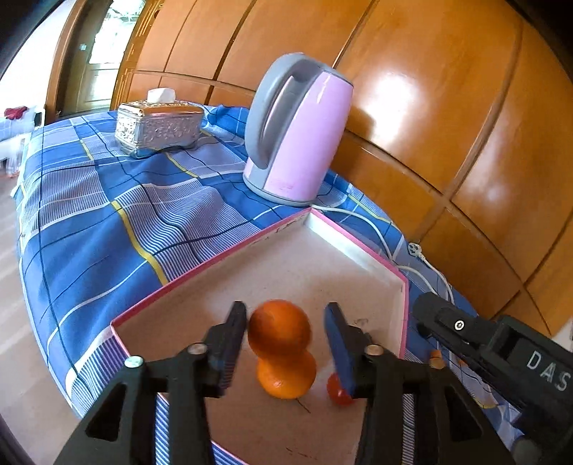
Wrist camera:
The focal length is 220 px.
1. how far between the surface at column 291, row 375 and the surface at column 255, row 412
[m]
In the real scene, the surface at column 291, row 375 and the surface at column 255, row 412 are separated by 0.044 m, point to point.
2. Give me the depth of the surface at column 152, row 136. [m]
The surface at column 152, row 136 sits 0.315 m from the camera.
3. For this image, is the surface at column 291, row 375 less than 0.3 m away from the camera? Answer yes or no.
Yes.
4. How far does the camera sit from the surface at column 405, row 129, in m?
The depth of the surface at column 405, row 129 is 0.391 m.
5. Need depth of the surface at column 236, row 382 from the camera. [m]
The distance from the camera to the surface at column 236, row 382 is 0.130 m.
